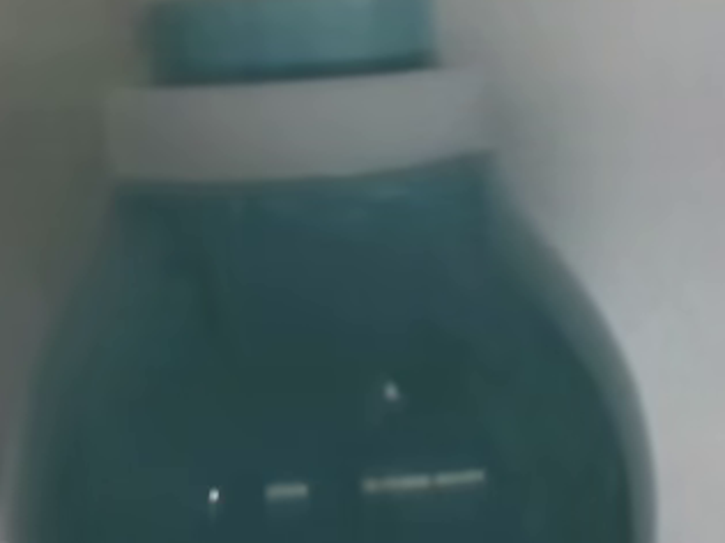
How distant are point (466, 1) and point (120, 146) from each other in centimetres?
5.0

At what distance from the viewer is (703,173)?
0.639 feet

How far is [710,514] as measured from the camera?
0.663 ft

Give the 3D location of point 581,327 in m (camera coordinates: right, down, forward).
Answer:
(0.031, 0.008, 0.194)

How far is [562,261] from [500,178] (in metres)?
0.01

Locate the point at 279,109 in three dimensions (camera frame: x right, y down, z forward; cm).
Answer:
(-1.1, -2.1, 18.4)

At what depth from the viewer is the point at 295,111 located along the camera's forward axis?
18.4 cm

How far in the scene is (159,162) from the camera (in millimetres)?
186

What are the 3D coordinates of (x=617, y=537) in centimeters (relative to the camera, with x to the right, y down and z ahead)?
(3.6, 3.7, 19.3)

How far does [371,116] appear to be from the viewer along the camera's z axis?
0.611ft

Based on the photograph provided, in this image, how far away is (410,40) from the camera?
18.9 centimetres

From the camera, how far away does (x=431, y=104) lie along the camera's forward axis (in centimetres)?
18.9

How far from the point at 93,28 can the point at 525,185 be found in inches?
2.42

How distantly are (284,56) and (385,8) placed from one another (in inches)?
0.59

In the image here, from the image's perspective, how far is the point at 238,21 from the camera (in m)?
0.19

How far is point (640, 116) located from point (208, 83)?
59mm

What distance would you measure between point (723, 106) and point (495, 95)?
32 millimetres

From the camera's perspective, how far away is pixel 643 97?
19.3 centimetres
